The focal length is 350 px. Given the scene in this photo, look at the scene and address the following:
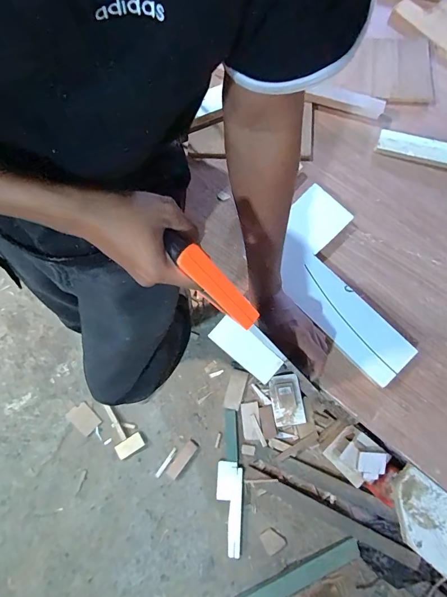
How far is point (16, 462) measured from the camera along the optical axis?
119.2cm

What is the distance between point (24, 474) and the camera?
118.4cm

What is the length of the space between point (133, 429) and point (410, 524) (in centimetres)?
93.6

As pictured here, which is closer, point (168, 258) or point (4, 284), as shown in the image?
point (168, 258)

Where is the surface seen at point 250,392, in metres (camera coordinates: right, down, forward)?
(0.094, 0.324, 1.214)

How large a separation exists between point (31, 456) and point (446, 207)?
137.9cm

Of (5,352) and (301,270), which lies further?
(5,352)

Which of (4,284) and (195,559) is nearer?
(195,559)

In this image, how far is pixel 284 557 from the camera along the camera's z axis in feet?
3.608

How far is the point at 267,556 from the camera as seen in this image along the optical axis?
43.35 inches

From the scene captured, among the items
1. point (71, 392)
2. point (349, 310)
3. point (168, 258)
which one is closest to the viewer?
point (168, 258)

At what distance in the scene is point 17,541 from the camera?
113.6cm

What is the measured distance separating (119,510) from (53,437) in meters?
0.335

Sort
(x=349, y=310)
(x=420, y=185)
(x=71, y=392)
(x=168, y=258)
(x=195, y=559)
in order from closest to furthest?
(x=168, y=258)
(x=349, y=310)
(x=420, y=185)
(x=195, y=559)
(x=71, y=392)

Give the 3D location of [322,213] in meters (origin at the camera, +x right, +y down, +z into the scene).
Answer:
(0.160, -0.137, 0.567)

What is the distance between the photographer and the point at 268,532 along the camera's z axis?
44.12 inches

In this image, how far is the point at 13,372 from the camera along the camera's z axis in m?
1.268

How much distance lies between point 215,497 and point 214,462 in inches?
4.05

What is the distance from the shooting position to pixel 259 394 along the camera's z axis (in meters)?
1.205

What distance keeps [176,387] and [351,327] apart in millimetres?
853

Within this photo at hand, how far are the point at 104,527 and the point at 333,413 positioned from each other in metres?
0.841

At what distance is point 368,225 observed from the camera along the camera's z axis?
574 mm

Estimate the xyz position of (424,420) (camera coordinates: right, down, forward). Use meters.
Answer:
(0.289, 0.175, 0.505)
